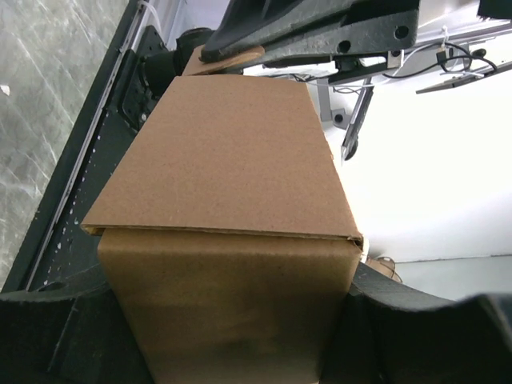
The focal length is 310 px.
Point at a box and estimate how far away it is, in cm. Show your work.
Pixel: (230, 250)
Endpoints: (85, 229), (356, 229)
Apparent span = 356 - 85 = 271 px
Physical span ≈ 5.8 cm
Distance from the camera = focal length * physical span / apparent span = 310 * 5.8 / 271 = 6.6 cm
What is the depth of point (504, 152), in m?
1.251
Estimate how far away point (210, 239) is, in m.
0.066
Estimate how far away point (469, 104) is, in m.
1.044
